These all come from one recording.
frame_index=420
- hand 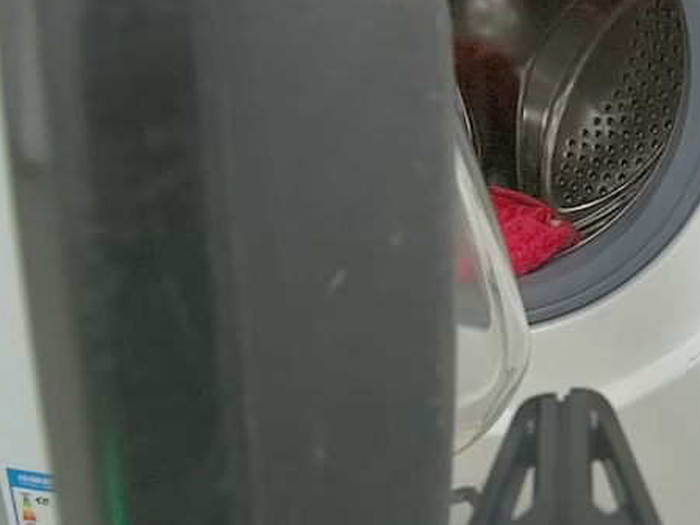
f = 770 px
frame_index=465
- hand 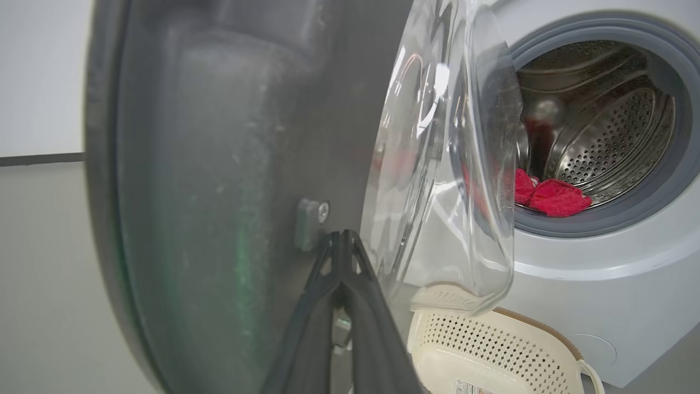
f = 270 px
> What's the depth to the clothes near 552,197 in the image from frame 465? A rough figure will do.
469 mm.
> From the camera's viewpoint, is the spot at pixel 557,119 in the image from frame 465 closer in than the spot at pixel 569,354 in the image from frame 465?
No.
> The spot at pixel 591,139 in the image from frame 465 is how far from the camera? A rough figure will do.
581 mm.
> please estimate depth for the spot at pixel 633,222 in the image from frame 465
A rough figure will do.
380 mm.
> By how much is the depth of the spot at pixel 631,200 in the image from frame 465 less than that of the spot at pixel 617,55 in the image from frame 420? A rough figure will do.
297 mm.
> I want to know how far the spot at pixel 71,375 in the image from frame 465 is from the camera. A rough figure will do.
439 mm.
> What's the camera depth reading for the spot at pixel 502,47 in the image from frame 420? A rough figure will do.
694 mm.
